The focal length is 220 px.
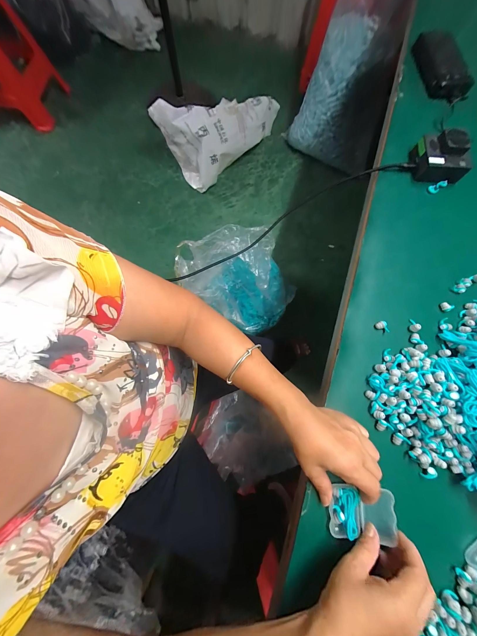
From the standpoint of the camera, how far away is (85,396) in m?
0.193

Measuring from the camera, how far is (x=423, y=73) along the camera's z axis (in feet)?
1.451

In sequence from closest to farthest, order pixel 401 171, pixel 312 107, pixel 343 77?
pixel 401 171 → pixel 343 77 → pixel 312 107

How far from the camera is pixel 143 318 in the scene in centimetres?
23.1

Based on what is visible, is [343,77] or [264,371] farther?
[343,77]

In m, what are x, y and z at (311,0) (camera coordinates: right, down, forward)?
(0.412, -1.778, 1.232)

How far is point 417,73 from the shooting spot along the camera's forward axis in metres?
0.448

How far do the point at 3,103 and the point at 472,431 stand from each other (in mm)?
2343

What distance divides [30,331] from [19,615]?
21.2 cm

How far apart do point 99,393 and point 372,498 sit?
1.018 feet

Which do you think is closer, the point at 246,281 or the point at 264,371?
the point at 264,371

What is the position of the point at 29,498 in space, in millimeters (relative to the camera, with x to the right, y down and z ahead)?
(-154, 133, 169)

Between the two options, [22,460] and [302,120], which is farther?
[302,120]

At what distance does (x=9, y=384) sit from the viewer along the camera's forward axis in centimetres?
14.9

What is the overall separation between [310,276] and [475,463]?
94.5 centimetres

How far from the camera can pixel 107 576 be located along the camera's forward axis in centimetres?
58.1

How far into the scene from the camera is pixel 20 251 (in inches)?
5.11

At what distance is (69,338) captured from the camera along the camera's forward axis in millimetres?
177

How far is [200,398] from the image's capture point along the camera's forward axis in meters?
0.535

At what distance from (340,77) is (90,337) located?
1263 mm

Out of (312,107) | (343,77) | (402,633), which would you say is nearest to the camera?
(402,633)

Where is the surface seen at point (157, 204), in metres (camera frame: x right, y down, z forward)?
(-0.440, -0.626, 1.230)

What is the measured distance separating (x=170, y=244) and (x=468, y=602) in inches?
50.39
